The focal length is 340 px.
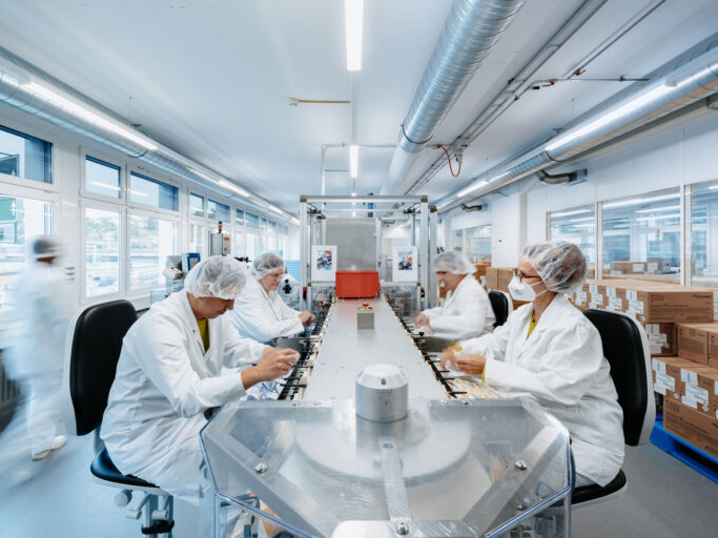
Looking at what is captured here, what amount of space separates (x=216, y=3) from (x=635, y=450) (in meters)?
4.06

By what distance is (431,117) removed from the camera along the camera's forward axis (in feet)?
8.92

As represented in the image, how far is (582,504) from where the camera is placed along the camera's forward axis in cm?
122

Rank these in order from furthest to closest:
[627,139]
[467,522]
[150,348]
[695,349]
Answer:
[627,139]
[695,349]
[150,348]
[467,522]

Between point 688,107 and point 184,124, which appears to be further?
point 184,124

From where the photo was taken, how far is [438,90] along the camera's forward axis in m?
2.34

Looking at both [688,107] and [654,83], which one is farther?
[688,107]

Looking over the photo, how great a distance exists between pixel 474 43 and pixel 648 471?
2.84 meters

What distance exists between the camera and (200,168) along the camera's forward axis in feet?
14.6

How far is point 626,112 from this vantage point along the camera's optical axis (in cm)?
275

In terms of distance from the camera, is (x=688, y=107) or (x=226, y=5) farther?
(x=688, y=107)

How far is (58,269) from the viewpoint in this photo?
2376 mm

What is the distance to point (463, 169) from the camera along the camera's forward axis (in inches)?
238

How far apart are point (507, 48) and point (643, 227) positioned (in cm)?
280

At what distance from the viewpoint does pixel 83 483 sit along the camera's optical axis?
2050mm

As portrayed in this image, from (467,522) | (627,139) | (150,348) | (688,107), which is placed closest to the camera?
(467,522)

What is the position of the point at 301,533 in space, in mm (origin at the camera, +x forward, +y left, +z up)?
(505, 87, -391)

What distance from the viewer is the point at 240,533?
0.65m

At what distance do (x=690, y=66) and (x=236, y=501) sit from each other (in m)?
3.30

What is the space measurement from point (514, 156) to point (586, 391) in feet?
15.8

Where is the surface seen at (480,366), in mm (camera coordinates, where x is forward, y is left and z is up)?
(1348, -468, -376)

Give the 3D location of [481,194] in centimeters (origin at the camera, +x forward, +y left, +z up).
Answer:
(694, -243, 148)

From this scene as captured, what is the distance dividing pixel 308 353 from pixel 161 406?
68 centimetres
